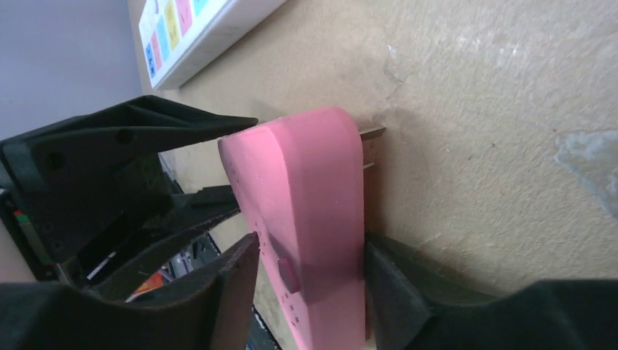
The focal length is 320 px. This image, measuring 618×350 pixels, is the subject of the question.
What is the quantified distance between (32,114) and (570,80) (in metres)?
0.816

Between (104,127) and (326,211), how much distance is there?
11.9 centimetres

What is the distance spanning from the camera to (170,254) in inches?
7.53

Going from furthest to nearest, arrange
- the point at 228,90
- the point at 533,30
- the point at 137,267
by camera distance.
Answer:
the point at 228,90, the point at 137,267, the point at 533,30

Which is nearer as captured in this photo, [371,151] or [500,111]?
[500,111]

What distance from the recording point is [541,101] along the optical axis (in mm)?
83

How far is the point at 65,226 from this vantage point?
0.153 m

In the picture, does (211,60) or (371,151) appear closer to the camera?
(371,151)

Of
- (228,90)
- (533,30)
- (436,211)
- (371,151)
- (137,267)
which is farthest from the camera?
(228,90)

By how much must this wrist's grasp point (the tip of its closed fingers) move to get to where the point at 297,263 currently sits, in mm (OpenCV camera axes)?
(-4, 5, -32)

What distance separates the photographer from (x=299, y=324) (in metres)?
0.145

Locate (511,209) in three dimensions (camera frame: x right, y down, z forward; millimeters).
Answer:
(60, 9, 95)

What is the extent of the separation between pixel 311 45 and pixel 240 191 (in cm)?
8.3

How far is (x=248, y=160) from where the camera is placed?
0.129 meters

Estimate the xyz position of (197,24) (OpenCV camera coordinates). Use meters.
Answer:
(-0.075, -0.099, 0.201)

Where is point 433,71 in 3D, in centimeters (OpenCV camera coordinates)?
(4.0, -3.7, 10.7)

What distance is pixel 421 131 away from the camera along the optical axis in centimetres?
11.6

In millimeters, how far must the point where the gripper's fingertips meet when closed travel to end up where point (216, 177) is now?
227

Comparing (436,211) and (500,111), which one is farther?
(436,211)

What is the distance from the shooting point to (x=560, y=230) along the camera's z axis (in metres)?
0.085

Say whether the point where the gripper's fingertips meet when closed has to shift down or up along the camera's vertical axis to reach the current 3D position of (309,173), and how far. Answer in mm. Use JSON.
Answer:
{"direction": "up", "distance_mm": 28}

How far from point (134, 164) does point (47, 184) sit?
56 mm

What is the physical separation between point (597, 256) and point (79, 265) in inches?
8.47

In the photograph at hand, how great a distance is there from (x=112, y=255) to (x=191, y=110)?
0.094 m

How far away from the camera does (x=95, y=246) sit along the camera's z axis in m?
0.174

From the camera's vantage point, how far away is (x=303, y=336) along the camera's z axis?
14.7cm

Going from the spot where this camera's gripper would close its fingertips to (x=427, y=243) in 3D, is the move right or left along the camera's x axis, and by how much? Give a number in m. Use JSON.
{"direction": "right", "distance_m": 0.046}
